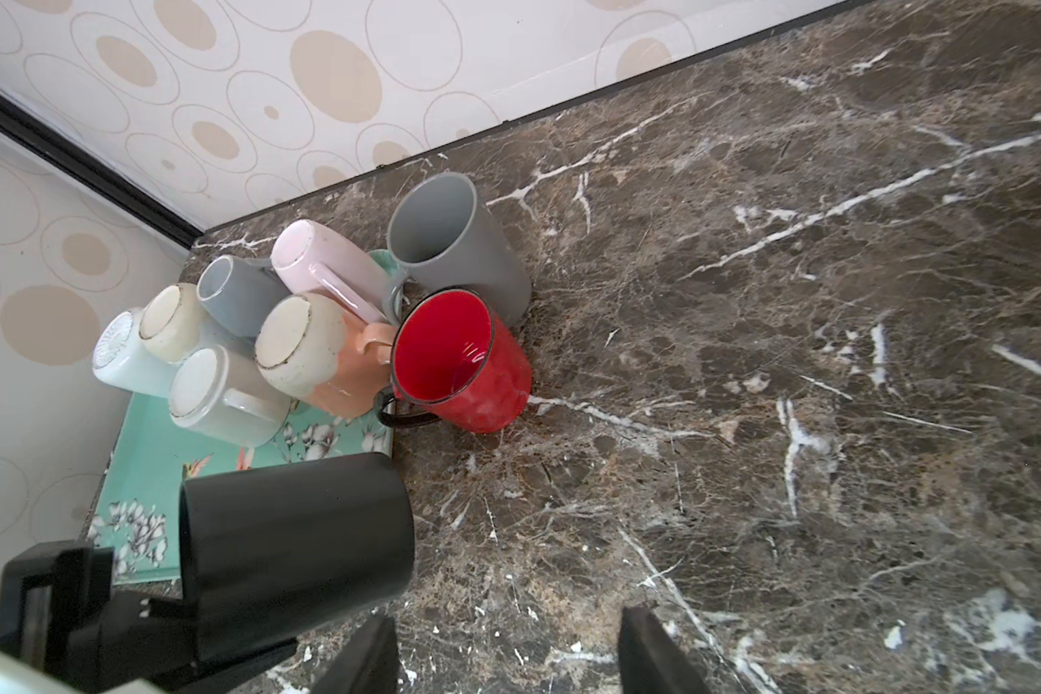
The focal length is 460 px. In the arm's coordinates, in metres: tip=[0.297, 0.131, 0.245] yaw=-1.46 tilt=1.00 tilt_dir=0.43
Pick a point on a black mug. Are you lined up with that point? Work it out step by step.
Black mug: pixel (293, 534)
Where the gripper would land, going straight down: (669, 620)
Gap right in the picture ≈ -0.134 m
Gap up in the picture ≈ 0.034 m
Picture right, in the arm's axes = (cos(yaw), sin(yaw)) = (cos(-1.46), sin(-1.46)) = (0.111, -0.994)
Picture up, in the arm's axes = (-sin(yaw), cos(yaw)) = (0.994, 0.111)
Move = gap right × picture right + gap up × picture up = -0.134 × (0.111, -0.994) + 0.034 × (0.994, 0.111) = (0.019, 0.137) m
Goal = tip + move = (0.297, 0.131) + (0.019, 0.137) = (0.316, 0.268) m
Length of the move = √(0.019² + 0.137²) = 0.138 m
Lined up (within 0.02 m)? 0.138 ≥ 0.02, so no
